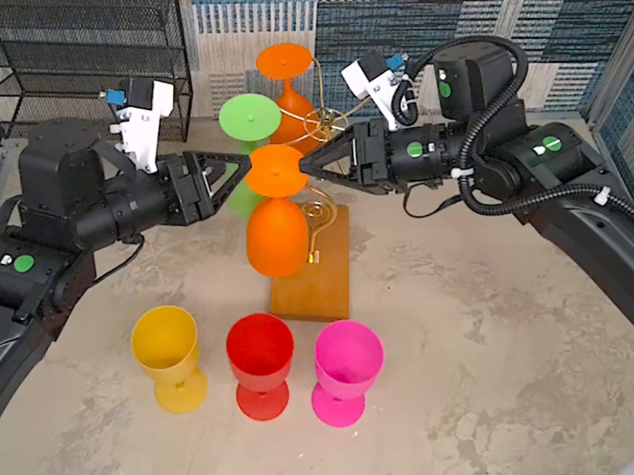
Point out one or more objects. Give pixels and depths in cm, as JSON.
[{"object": "yellow wine glass", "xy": [158, 343], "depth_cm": 80.6}, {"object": "red wine glass", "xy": [260, 362], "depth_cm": 75.0}, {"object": "pink wine glass", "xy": [350, 356], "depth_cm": 81.1}, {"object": "black mesh shelf", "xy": [61, 32], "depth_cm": 111.0}]
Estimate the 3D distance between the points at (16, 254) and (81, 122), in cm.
12.1
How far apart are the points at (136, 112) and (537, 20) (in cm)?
82.3
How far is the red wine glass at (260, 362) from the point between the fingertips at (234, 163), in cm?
24.9
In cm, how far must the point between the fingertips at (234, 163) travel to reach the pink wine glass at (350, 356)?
31.4
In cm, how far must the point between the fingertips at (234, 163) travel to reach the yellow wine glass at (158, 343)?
28.3
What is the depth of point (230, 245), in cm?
105.7
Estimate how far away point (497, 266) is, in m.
1.031
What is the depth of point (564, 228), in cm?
51.6
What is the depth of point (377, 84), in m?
0.662
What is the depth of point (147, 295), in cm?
100.3
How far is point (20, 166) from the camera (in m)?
0.496
